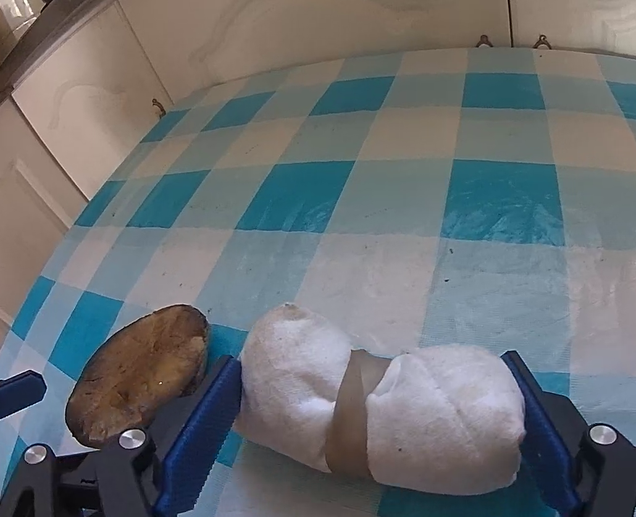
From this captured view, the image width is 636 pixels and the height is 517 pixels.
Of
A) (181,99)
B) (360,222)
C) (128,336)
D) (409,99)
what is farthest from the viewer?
(181,99)

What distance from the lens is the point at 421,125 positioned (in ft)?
0.714

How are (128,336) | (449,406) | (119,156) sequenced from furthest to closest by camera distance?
(119,156)
(128,336)
(449,406)

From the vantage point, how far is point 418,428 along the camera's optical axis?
8.5cm

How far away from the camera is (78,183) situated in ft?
2.284

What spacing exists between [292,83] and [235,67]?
0.332 feet

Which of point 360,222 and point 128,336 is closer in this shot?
point 128,336

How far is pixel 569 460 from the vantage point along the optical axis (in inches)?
2.28

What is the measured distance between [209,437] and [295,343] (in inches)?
1.48

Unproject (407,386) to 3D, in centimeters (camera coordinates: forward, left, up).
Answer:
(9.2, -2.2, -3.3)

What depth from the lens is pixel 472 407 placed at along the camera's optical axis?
0.269ft

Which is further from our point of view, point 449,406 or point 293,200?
point 293,200

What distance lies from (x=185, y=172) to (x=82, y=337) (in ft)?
0.474

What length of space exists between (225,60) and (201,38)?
40 millimetres

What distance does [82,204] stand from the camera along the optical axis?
72.9 centimetres

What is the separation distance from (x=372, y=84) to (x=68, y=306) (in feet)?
0.914

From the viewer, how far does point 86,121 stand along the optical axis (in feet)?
1.718

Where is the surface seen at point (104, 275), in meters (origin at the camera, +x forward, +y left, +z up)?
(0.232, 0.148, -0.011)

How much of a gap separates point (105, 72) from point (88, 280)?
0.357m

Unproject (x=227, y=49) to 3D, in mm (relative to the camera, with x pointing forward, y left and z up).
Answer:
(360, 105, 223)

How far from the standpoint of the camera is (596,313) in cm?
11.2

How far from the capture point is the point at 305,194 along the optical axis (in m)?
0.208

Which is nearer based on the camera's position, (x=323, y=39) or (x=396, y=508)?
(x=396, y=508)
